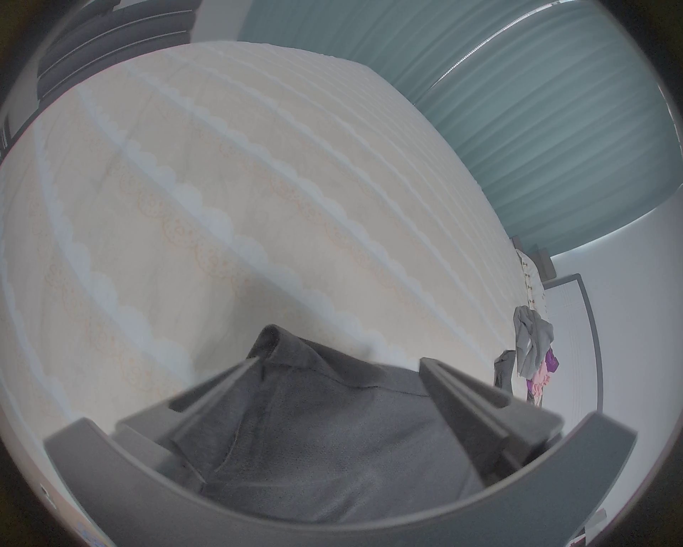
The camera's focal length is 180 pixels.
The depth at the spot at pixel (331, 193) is 165 millimeters.
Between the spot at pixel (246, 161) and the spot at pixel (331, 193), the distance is 80 millimeters.
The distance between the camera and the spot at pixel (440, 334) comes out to 195 millimeters.
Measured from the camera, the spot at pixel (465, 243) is 329 millimeters away.
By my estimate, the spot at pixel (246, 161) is 127 millimeters from the camera.
